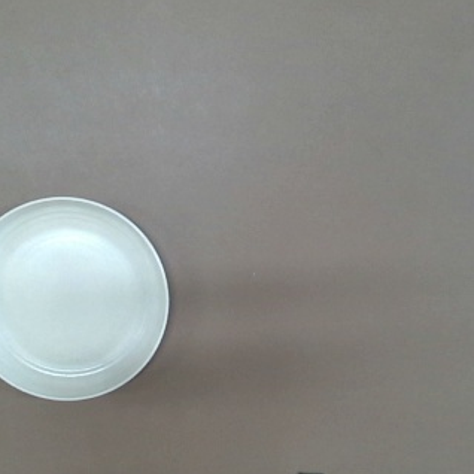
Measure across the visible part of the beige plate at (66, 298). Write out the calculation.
Real size: about 19.8 cm
Edge pixels: (64, 197), (64, 400)
Size in the image = 400 - 197 = 203 px
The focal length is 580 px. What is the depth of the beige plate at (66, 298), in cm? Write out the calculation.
Distance from the camera = focal length * real size / size in the image = 580 * 19.8 / 203 = 56.6 cm
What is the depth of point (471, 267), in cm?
57.6
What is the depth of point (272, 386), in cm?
59.0
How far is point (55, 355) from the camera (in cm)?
57.9
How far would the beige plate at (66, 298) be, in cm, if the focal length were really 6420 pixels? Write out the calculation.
Distance from the camera = focal length * real size / size in the image = 6420 * 19.8 / 203 = 626.2 cm
